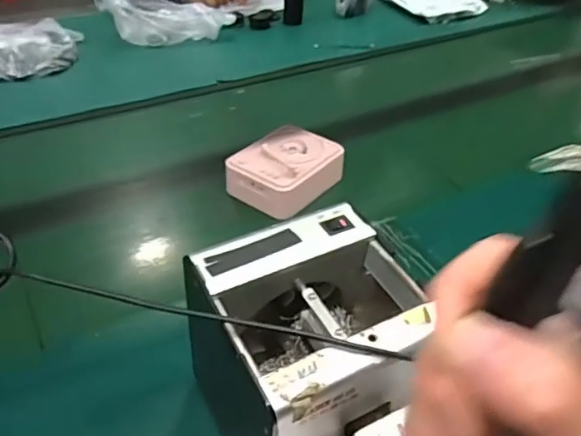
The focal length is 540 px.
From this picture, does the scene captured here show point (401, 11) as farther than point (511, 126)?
Yes

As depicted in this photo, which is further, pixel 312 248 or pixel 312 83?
pixel 312 83

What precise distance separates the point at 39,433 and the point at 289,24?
897mm

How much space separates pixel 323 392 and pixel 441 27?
3.298 ft

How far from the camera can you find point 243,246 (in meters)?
0.35

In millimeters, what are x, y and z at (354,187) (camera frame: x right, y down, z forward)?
(111, -53, 944)

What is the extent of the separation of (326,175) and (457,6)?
67.0 cm

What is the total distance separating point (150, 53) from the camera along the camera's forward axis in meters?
0.98

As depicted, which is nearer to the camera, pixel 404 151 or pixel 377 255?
pixel 377 255

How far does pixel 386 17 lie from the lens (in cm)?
115.0

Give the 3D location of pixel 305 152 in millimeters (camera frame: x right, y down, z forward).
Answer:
(18, -79, 658)

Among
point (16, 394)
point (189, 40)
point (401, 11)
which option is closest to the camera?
point (16, 394)

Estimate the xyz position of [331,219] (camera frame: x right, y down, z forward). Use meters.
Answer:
(0.028, 0.001, 0.376)

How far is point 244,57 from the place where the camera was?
100.5 centimetres

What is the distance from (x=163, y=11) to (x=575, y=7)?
3.253 ft

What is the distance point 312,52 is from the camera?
3.162 feet

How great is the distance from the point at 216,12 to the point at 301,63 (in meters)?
0.20

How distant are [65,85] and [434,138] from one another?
1.986 feet

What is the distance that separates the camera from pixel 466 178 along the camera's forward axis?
0.88 meters

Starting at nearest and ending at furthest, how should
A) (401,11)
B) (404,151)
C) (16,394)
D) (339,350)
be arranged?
(339,350)
(16,394)
(404,151)
(401,11)

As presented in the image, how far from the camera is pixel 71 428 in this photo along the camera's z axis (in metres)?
0.42

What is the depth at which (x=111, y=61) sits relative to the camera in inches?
37.42

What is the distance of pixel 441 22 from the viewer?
111.1 centimetres
